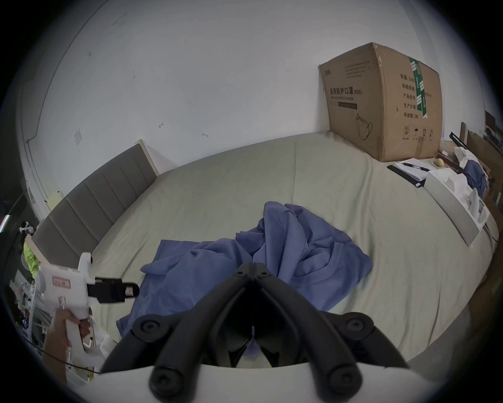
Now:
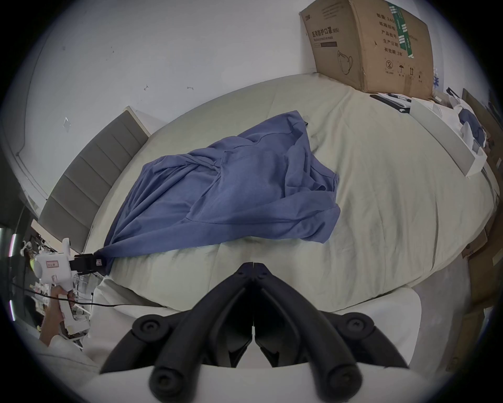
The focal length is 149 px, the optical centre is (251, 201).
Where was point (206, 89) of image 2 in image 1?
[220, 139]
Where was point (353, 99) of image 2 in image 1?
[374, 176]
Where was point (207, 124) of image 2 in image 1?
[225, 188]
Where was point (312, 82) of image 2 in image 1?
[329, 147]
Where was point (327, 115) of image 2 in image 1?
[353, 202]
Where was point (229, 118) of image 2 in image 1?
[249, 188]
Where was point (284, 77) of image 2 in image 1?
[299, 135]
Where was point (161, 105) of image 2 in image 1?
[173, 146]
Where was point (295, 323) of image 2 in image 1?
on the gripper
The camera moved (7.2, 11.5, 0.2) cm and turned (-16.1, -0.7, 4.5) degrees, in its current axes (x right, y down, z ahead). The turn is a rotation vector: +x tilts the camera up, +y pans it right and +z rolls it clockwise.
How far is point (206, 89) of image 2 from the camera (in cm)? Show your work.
In image 1: (220, 139)
Lens distortion: too large to triangulate
Depth by eye ≈ 87.9 cm
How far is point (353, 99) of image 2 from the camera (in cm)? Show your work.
In image 1: (374, 176)
Lens distortion: too large to triangulate
Depth by eye ≈ 34.5 cm
